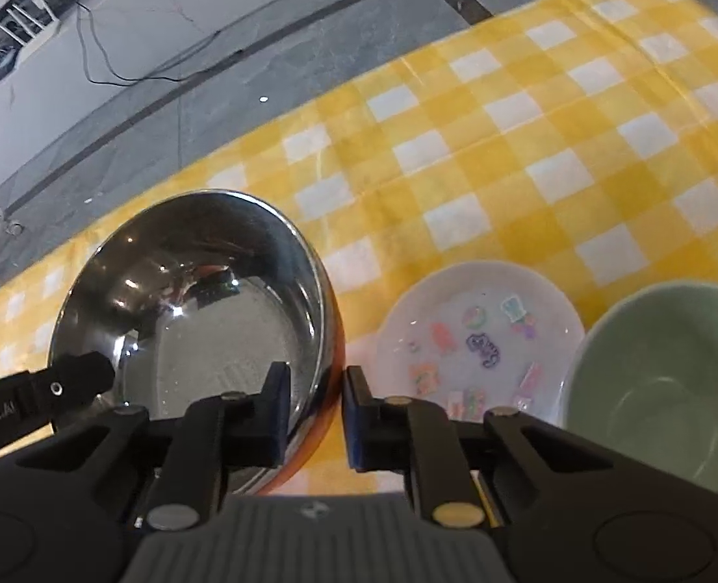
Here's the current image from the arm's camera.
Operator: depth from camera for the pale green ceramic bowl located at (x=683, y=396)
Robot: The camera is 16.6 cm from the pale green ceramic bowl located at (x=683, y=396).
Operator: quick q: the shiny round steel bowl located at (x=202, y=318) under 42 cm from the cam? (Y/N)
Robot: Y
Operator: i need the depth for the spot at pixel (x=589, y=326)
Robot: Maybe 20.8 cm.
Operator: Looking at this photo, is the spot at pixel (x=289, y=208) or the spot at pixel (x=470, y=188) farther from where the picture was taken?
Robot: The spot at pixel (x=289, y=208), I'd say.
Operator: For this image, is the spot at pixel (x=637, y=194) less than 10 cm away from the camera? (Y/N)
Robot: N
